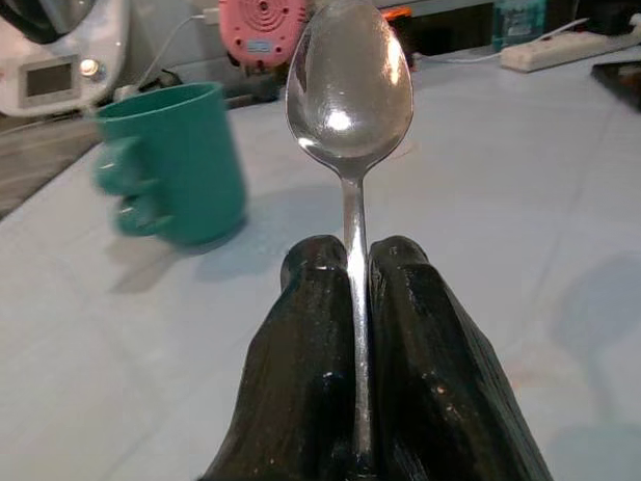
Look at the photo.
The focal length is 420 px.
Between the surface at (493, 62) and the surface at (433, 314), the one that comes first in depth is the surface at (433, 314).
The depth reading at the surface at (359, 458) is 0.068 m.
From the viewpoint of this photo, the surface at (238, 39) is 0.634 m away.
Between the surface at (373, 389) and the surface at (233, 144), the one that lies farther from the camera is the surface at (233, 144).
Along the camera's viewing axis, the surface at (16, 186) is 0.475 m out.
